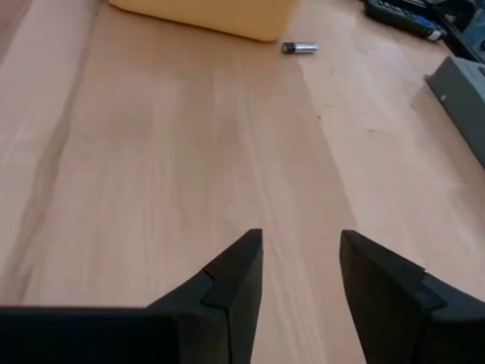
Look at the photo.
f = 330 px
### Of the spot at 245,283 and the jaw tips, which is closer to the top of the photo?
The jaw tips.

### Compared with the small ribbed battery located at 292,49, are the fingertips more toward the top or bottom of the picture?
Bottom.

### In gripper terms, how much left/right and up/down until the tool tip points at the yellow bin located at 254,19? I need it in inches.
1.1 inches to the left / 3.6 inches up.

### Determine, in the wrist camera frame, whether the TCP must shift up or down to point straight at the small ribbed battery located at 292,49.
Up.

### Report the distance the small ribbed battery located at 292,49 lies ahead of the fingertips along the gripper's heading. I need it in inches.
10.7 inches.

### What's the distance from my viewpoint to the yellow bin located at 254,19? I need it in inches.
11.6 inches.

